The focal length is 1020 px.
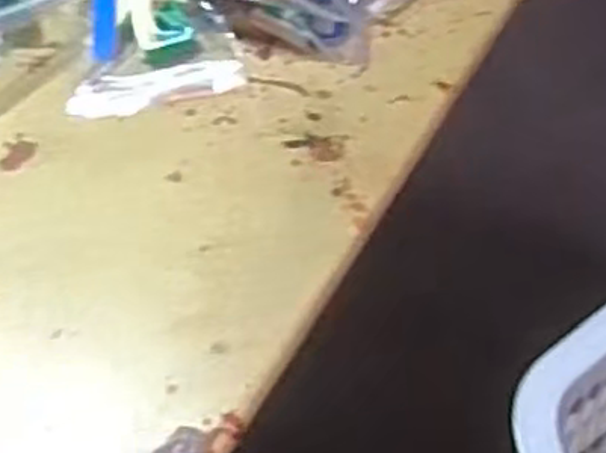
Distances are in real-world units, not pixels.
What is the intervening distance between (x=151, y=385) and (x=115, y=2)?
0.191 meters

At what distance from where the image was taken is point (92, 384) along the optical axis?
1.214ft

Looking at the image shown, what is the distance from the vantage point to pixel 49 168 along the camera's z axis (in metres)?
0.430

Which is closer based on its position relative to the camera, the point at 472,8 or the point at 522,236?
the point at 472,8

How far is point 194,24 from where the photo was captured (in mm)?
460

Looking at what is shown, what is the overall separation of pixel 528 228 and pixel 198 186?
1.724 metres

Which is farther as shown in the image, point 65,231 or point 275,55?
point 275,55

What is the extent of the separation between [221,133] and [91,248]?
75 mm

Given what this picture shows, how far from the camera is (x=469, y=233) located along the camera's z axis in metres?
2.090

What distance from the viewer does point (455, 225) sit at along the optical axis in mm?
2093

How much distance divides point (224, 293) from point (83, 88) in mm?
129

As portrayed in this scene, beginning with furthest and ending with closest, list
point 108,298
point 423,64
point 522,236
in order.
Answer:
point 522,236, point 423,64, point 108,298

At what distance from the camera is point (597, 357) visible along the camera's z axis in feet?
1.542

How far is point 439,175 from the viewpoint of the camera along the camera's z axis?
2.082m

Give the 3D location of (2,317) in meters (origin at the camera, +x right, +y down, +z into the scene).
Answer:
(-0.114, 0.034, 0.388)

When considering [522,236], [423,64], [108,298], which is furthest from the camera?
[522,236]

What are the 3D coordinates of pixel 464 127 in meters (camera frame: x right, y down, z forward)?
(0.331, -0.204, 2.078)

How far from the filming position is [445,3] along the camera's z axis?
1.555 feet

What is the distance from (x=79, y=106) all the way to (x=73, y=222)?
62 millimetres

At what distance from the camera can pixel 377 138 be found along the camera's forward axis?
1.404 ft

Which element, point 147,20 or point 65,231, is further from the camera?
point 147,20

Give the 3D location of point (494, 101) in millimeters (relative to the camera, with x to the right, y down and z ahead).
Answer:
(403, -263, 2127)

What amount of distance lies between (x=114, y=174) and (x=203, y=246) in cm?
5.5
